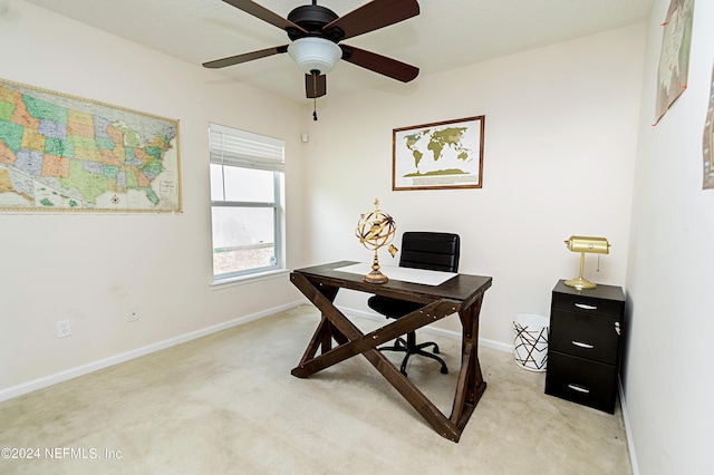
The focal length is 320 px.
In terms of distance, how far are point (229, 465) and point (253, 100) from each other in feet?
10.7

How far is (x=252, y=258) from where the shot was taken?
3.68m

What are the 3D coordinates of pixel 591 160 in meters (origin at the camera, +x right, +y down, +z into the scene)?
(1.78, -0.59, 2.41)

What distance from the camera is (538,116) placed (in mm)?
2607

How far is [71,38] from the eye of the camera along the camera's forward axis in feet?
7.38

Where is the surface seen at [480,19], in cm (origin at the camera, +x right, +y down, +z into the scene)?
(85, -150, 219)

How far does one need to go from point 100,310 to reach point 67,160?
3.74 ft

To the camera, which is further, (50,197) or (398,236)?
(398,236)

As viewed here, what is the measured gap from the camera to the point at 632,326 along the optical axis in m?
1.91

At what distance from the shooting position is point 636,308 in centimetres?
182

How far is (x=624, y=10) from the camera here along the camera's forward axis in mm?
2082

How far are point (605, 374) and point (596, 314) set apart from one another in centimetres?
35

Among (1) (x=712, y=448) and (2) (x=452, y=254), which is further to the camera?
(2) (x=452, y=254)

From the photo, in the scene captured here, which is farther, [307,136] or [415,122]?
[307,136]

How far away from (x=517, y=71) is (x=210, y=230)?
314 centimetres

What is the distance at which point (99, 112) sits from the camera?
2.41 metres

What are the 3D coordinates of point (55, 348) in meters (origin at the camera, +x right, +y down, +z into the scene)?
(-2.14, 0.79, 2.26)

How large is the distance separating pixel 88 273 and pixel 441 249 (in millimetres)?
2707

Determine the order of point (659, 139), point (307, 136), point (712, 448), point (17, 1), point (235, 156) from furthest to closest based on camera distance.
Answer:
point (307, 136), point (235, 156), point (17, 1), point (659, 139), point (712, 448)

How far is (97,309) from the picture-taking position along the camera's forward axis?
246 cm

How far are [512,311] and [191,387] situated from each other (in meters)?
2.61

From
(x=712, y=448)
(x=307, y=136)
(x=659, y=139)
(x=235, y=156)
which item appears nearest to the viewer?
(x=712, y=448)

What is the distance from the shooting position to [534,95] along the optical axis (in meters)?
2.61
